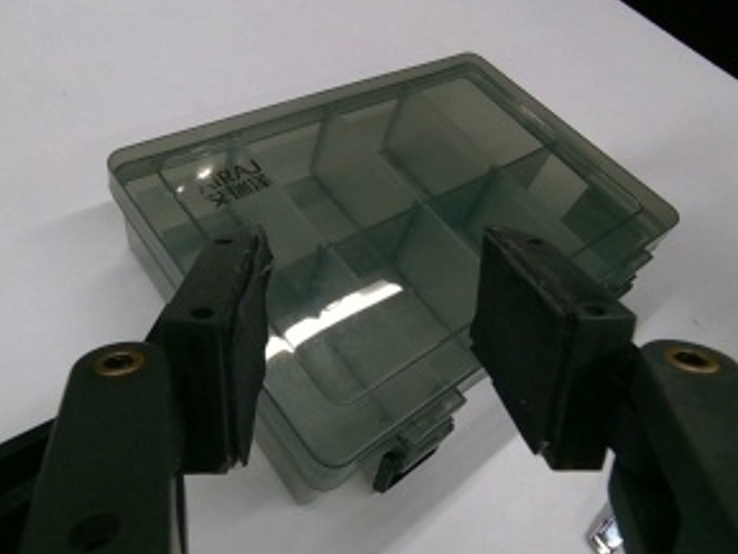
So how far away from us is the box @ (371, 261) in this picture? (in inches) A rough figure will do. Around 9 in
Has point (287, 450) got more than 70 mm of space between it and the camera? Yep
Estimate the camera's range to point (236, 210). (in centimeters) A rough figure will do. Around 19 cm
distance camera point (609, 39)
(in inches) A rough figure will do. Around 18 in
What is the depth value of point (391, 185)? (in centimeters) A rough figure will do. Around 23 cm
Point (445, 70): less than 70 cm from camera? Yep
